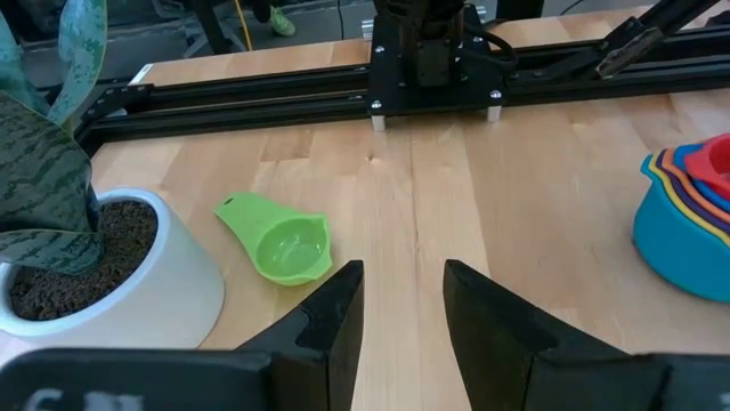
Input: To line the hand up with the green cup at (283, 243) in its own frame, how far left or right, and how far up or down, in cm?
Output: 7.1 cm to the left, then 5.7 cm down
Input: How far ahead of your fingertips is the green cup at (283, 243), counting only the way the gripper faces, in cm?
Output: about 14.2 cm
